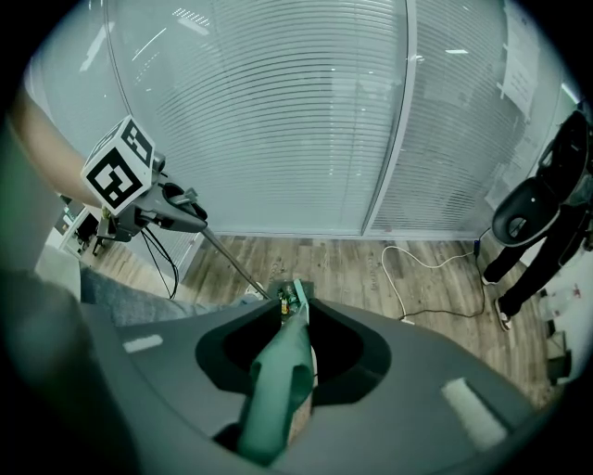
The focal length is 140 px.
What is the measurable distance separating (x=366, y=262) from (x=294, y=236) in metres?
0.501

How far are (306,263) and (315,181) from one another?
1.570 ft

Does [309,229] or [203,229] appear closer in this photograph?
[203,229]

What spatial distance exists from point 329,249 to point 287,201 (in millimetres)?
401

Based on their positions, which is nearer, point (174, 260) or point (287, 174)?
point (287, 174)

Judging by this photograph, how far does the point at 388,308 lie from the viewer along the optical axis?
617 mm

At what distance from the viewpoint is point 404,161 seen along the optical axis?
48.8 centimetres

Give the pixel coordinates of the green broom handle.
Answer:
[278,389]

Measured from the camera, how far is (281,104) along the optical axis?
15.81 inches

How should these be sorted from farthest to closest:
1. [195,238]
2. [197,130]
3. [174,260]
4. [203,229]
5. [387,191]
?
[195,238] → [174,260] → [387,191] → [197,130] → [203,229]

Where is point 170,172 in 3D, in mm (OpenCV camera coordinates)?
(-773, -377, 649)

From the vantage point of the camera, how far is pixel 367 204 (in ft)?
2.365

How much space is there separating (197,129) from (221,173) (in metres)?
0.246

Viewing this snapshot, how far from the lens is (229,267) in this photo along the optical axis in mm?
870

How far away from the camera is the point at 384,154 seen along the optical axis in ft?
1.633

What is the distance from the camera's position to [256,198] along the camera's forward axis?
30.42 inches

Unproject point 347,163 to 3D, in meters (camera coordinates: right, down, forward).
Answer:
(0.228, -0.306, 0.561)

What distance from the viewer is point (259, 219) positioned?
0.915 meters
